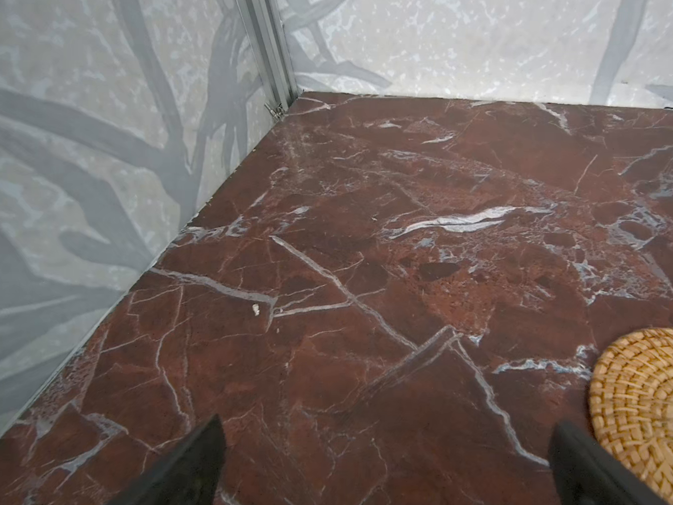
Operator: What distance is the spot at pixel (89, 46) from the camera at? Use centimeters. Leave out the unit.
Robot: 28.2
Operator: What distance is the spot at pixel (305, 231) from the camera at? Use centimeters. Leave out the unit.
Robot: 26.9
Operator: What distance is the spot at pixel (44, 314) from the camera at? Use centimeters. Leave out the unit.
Robot: 28.1
